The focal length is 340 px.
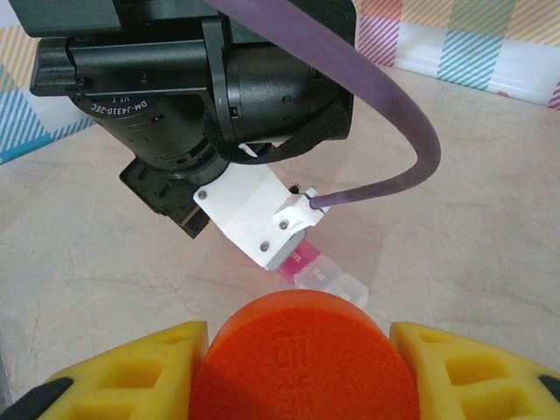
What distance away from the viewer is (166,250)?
1.235ft

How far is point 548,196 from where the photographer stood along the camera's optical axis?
0.371 metres

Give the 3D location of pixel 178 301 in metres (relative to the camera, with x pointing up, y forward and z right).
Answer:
(-0.086, 0.327, -0.093)

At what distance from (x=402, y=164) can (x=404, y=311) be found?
0.688ft

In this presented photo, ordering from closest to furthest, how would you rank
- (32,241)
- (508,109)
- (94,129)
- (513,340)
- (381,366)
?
(381,366) < (513,340) < (32,241) < (508,109) < (94,129)

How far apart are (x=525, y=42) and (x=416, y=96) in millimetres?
153

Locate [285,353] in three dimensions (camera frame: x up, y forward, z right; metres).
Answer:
(-0.029, 0.069, 0.002)

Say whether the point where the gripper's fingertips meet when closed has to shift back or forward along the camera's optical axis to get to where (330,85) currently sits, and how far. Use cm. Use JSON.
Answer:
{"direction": "forward", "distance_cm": 4.3}

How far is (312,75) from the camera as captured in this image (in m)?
0.135

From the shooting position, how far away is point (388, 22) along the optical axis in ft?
2.033

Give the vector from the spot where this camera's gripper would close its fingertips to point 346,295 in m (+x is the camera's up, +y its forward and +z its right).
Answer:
(-0.035, 0.194, 0.057)

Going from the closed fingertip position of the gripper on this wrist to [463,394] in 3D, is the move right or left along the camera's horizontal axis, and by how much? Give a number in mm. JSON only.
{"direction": "right", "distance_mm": 30}

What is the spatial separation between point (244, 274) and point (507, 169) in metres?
0.336

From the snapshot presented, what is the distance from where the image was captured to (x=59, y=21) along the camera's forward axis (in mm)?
127

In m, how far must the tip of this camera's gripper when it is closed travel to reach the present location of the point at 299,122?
0.089

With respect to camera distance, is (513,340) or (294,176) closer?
(513,340)

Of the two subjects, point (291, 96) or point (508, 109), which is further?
point (508, 109)

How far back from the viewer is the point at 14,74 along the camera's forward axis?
0.568m

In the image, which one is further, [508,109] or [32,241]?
[508,109]

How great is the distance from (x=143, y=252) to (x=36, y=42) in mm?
452

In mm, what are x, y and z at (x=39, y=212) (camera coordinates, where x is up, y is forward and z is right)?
(-1, 450, -312)

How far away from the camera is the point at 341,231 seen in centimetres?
36.8

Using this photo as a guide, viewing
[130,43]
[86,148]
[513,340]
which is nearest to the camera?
[130,43]

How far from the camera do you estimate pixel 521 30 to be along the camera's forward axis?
47.8 cm

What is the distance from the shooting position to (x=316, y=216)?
0.218 meters

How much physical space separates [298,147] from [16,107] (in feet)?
2.147

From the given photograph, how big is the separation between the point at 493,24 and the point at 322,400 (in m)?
0.618
